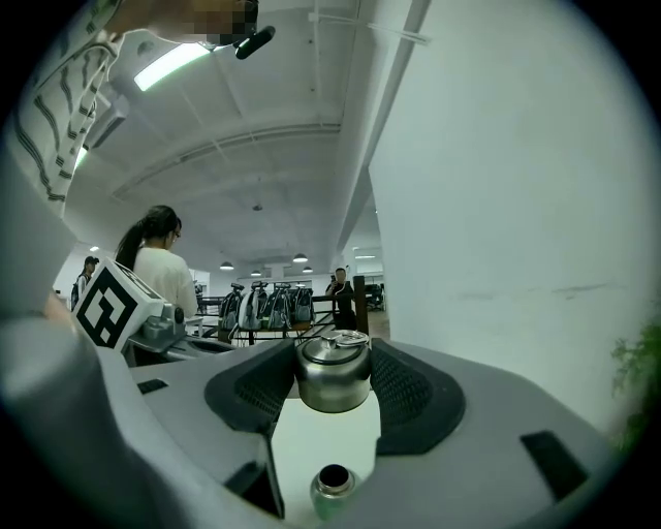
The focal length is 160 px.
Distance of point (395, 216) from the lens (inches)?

approximately 34.4 inches

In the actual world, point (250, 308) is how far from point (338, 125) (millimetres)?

approximately 2633 millimetres

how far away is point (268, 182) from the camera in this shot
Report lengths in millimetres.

approximately 3120 millimetres

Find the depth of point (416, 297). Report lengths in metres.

approximately 0.714 metres

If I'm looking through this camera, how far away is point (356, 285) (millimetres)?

approximately 2258 millimetres

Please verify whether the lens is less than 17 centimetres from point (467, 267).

no

